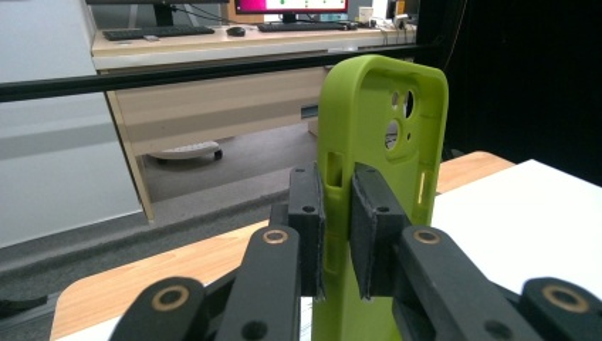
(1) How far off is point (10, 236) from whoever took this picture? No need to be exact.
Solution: 116 cm
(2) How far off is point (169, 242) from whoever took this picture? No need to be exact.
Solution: 131 cm
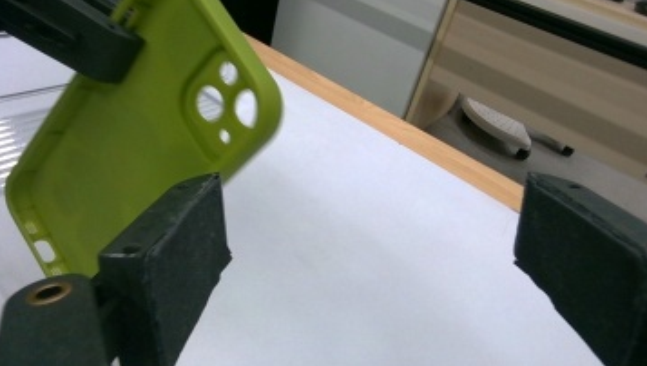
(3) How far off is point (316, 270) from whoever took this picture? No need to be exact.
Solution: 29 cm
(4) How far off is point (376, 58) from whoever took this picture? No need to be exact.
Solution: 157 cm
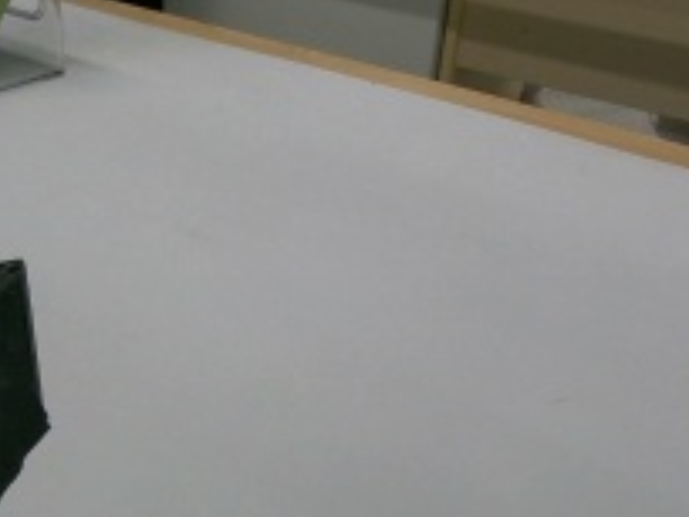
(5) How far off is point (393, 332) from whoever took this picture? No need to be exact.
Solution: 25 cm
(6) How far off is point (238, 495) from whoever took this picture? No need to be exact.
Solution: 19 cm
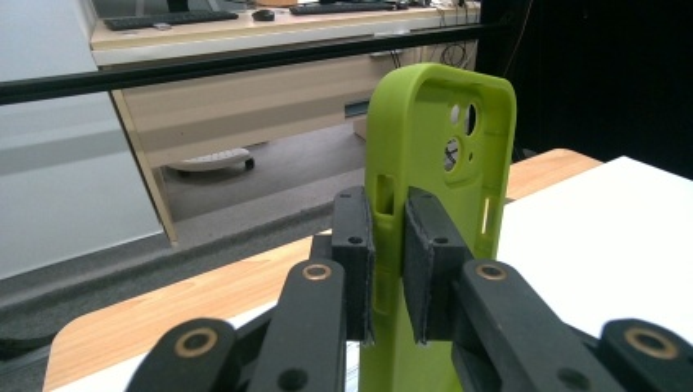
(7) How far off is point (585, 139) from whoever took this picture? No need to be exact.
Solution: 138 cm
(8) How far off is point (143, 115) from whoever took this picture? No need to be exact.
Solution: 115 cm
